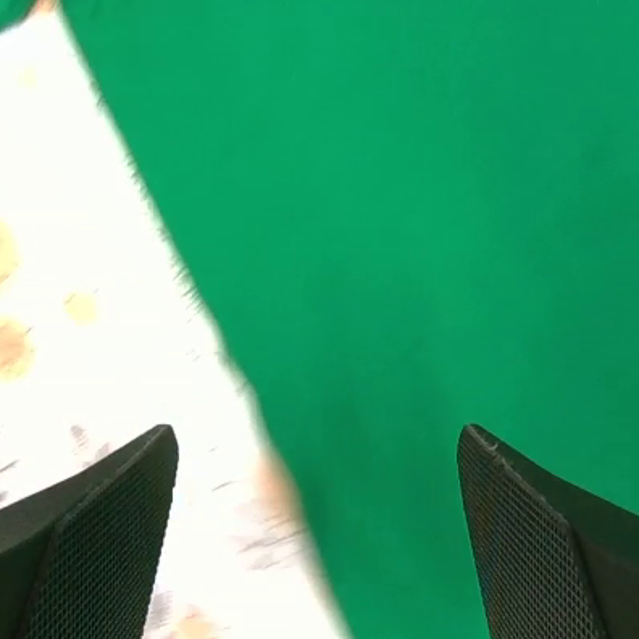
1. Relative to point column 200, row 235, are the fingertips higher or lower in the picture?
In the picture, the fingertips appear lower than point column 200, row 235.
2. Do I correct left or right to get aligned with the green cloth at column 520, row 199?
My answer: right.
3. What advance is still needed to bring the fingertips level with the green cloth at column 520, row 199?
Close to 12.4 cm.
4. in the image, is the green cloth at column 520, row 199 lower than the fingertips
No.
